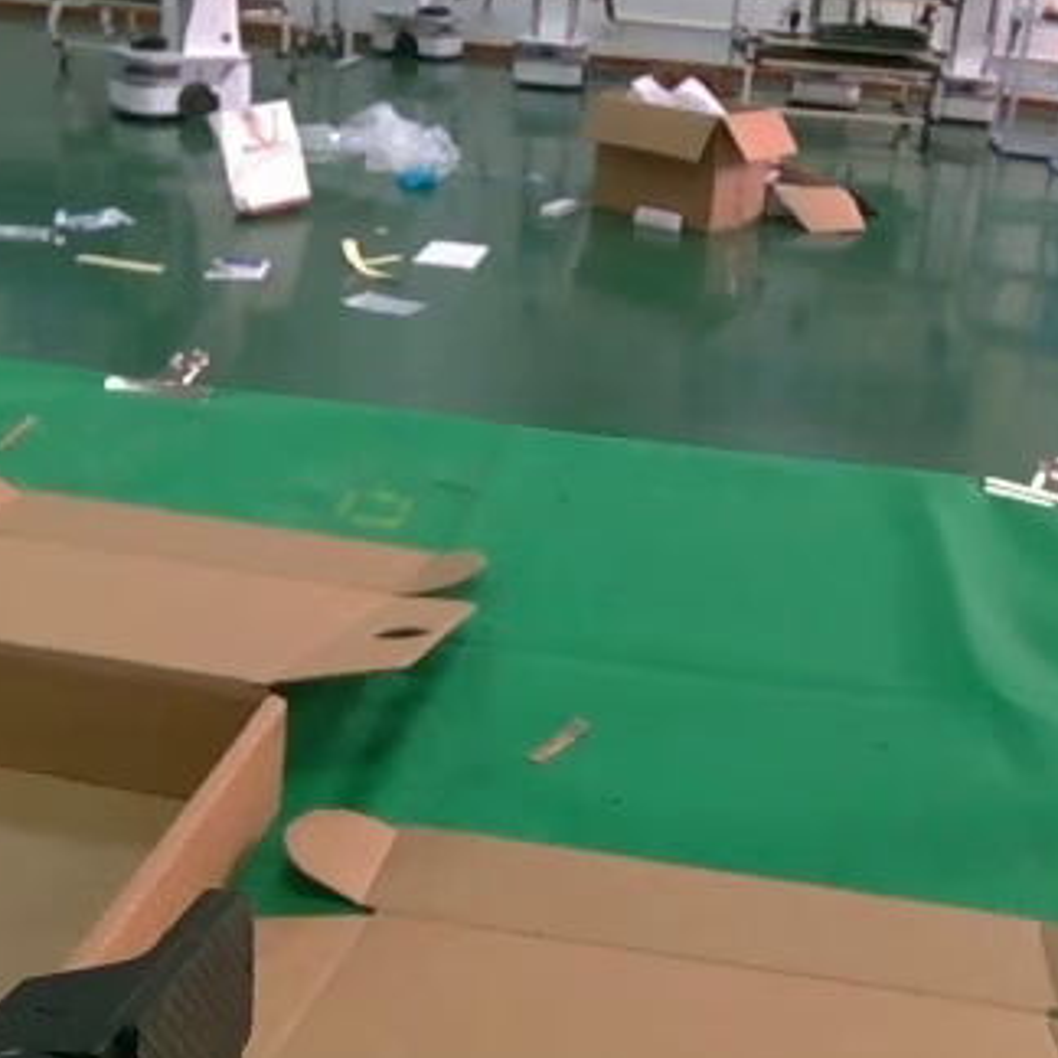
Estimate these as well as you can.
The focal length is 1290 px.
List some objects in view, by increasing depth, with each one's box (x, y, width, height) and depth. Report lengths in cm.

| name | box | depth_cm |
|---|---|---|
| metal binder clip | [104, 349, 108, 53] | 91.3 |
| clear plastic bag | [300, 101, 160, 85] | 501.1 |

